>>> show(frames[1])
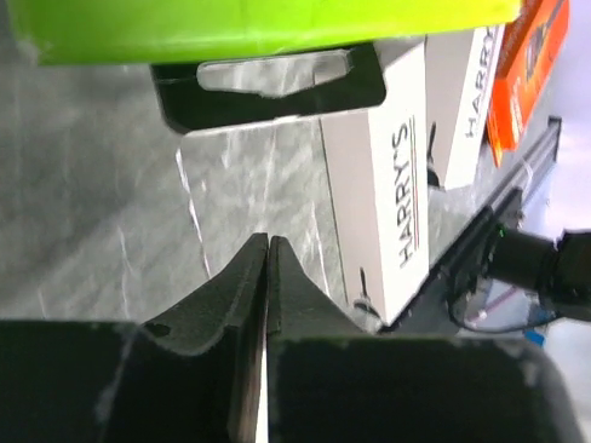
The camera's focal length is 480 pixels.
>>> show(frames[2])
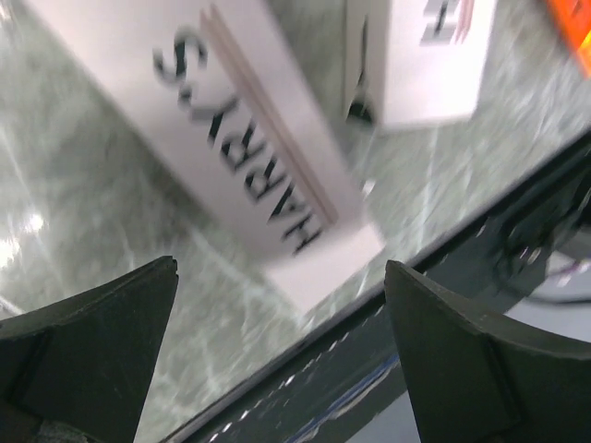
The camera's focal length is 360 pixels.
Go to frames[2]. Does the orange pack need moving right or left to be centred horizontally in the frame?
left
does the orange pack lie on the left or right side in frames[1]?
right
